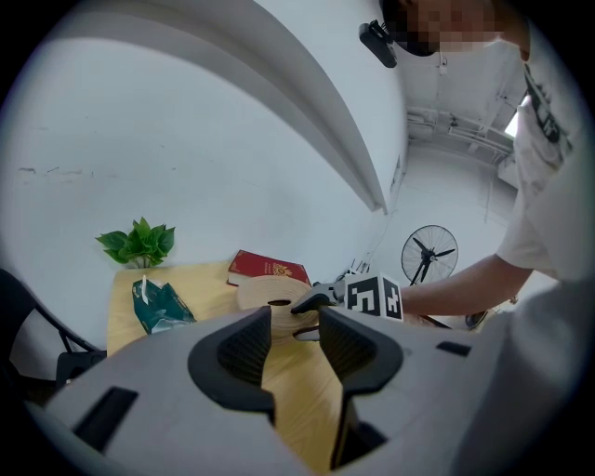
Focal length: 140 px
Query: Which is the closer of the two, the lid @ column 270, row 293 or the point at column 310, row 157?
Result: The lid @ column 270, row 293 is nearer.
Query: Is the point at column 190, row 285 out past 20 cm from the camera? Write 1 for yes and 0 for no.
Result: 1
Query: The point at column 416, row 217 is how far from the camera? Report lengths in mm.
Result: Roughly 2139 mm from the viewpoint.
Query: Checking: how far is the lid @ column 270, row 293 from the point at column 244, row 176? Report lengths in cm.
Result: approx 39 cm
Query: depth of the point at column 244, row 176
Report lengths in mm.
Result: The camera is 446 mm from the point at column 244, row 176.
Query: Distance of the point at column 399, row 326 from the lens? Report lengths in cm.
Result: Maybe 6 cm.
